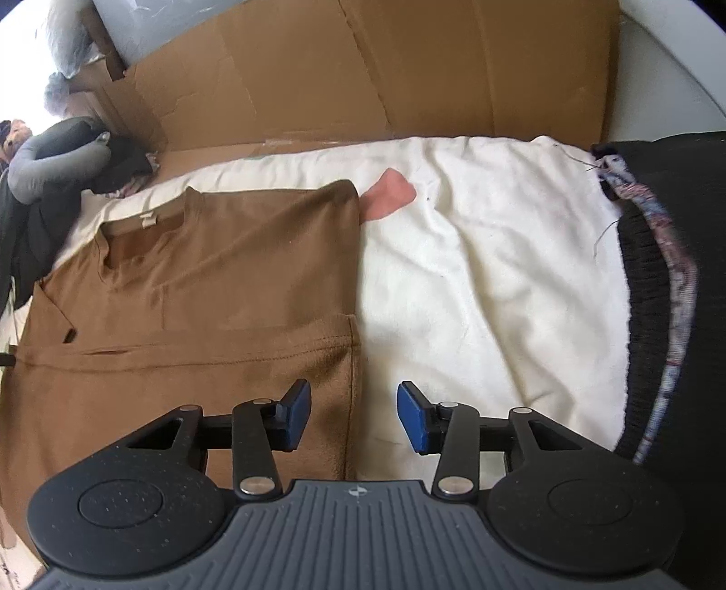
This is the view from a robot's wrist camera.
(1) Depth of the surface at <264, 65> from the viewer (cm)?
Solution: In camera coordinates, the surface at <264, 65> has a depth of 32.8 cm.
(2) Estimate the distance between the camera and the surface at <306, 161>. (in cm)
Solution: From the lens, the surface at <306, 161> is about 34.4 cm away.
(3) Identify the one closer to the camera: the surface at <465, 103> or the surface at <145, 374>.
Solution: Between the surface at <465, 103> and the surface at <145, 374>, the one that comes first in depth is the surface at <145, 374>.
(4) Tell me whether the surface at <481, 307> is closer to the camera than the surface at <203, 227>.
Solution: yes
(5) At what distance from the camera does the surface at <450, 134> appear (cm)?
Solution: Seen from the camera, the surface at <450, 134> lies at a depth of 30.8 cm.
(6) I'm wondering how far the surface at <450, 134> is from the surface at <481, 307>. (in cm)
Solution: Going straight from the surface at <481, 307> to the surface at <450, 134> covers 21.7 cm.
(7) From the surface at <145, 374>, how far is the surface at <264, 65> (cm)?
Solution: The actual distance between the surface at <145, 374> and the surface at <264, 65> is close to 36.9 cm.
